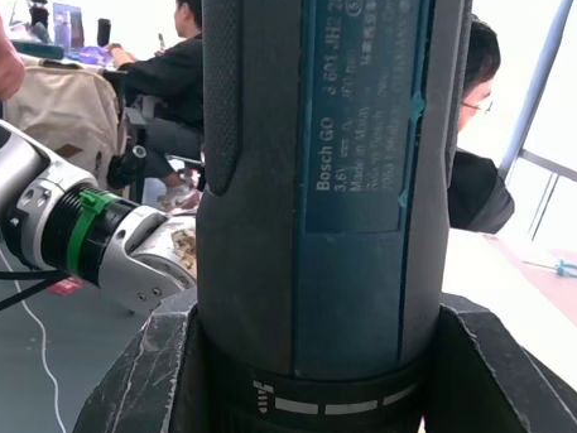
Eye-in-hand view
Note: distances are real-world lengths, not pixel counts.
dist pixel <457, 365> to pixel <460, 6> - 1.9 inches
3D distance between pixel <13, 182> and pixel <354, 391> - 10.9 inches
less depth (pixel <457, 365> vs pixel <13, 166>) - Pixel <457, 365>
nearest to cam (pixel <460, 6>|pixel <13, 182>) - Pixel <460, 6>
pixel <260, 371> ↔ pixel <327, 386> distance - 0.4 inches
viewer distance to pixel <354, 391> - 2.7 inches
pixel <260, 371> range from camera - 2.8 inches
